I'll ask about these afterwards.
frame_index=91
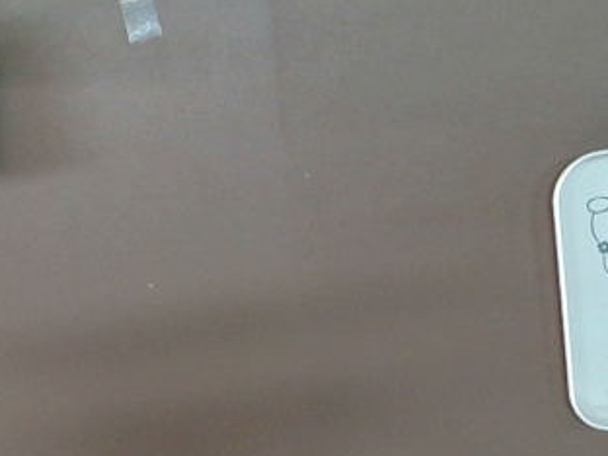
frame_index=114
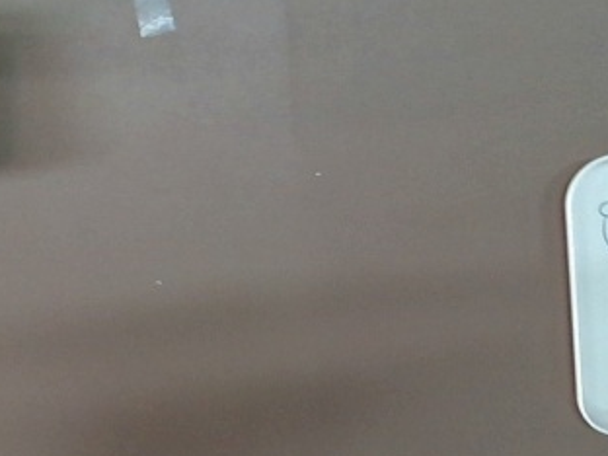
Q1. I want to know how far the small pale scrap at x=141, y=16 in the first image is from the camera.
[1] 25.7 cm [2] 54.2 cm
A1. [2] 54.2 cm

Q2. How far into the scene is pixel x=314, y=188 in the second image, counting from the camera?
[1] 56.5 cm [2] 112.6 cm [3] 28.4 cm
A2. [1] 56.5 cm

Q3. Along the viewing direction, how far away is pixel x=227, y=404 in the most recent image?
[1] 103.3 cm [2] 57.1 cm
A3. [2] 57.1 cm

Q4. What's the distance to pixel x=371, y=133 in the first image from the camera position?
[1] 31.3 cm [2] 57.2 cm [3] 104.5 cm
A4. [2] 57.2 cm

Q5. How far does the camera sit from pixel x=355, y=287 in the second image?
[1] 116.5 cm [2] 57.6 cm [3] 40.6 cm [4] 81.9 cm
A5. [2] 57.6 cm

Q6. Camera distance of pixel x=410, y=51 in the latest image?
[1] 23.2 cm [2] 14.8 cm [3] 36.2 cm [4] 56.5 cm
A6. [4] 56.5 cm

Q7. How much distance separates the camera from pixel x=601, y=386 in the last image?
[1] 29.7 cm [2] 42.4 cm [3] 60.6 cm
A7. [3] 60.6 cm

